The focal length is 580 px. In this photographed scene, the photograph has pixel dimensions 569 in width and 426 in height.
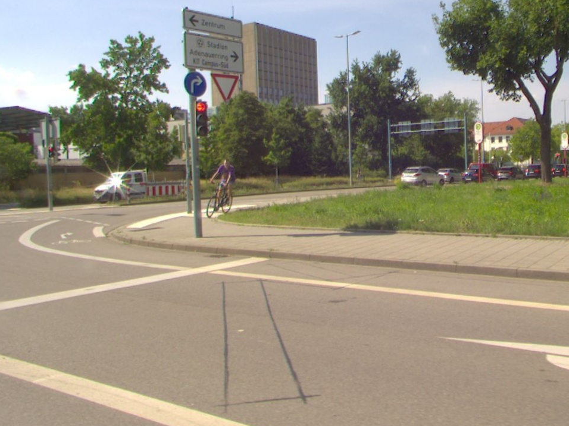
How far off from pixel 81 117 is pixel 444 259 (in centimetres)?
5360

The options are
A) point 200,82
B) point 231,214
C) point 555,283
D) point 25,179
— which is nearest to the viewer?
point 555,283

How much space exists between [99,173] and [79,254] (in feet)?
191

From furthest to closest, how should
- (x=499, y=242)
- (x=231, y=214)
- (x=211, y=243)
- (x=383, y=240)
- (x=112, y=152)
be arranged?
(x=112, y=152), (x=231, y=214), (x=211, y=243), (x=383, y=240), (x=499, y=242)

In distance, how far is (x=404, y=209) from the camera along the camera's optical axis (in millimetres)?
16004

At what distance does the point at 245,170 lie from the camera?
72.1 meters

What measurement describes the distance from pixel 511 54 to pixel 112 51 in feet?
149

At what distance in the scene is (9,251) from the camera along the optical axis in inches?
559

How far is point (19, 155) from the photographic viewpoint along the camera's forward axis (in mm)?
50243

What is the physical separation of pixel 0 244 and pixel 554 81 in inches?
897

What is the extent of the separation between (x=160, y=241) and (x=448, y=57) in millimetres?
18206

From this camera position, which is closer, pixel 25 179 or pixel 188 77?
pixel 188 77

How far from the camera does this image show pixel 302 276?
930cm

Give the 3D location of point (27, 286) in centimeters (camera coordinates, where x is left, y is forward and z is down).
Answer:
(369, 936, 101)

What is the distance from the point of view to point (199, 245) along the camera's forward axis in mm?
13164

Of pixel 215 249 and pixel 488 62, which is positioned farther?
pixel 488 62

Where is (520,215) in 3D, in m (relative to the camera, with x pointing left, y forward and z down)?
(-5.35, 12.66, 0.09)

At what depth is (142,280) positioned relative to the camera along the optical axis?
9.60m

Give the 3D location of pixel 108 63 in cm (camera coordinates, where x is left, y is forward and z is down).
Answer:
(1720, 6102, -1441)

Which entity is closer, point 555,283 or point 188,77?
point 555,283

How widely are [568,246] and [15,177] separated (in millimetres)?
60540

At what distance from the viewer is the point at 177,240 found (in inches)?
557

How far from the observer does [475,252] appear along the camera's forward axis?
33.2ft
